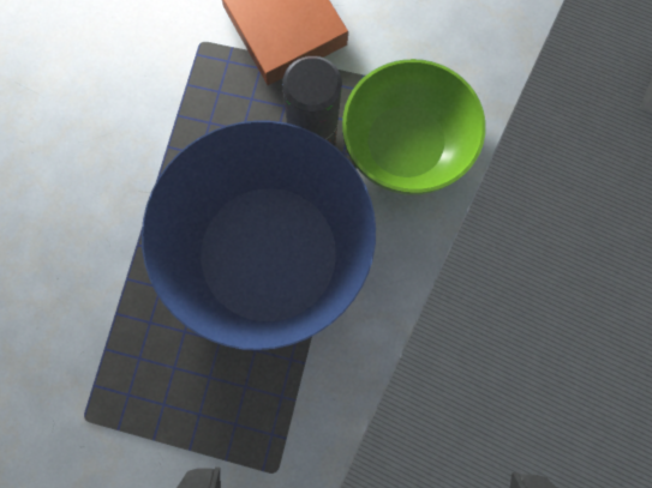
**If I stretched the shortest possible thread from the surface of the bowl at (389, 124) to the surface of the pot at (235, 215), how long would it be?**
37 millimetres

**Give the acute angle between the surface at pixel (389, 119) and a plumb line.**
90°

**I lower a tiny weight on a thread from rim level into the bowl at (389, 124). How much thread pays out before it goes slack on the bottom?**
44 millimetres

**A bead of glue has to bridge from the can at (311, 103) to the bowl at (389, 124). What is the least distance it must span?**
5 millimetres

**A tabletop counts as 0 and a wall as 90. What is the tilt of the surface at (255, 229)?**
0°

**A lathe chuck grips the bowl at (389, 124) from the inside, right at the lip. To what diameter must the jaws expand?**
140 millimetres

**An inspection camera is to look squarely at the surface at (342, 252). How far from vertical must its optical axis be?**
74°

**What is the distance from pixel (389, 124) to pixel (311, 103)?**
161 millimetres

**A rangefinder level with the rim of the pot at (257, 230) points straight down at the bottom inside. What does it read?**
108 millimetres

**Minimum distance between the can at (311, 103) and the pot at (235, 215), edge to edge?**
9 millimetres

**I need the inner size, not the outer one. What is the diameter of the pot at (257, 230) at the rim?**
205 millimetres

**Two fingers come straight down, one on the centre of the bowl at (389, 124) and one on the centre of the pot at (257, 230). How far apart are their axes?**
199 millimetres

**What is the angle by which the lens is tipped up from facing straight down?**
12°

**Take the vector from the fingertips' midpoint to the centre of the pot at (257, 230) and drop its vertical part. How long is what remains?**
152 millimetres

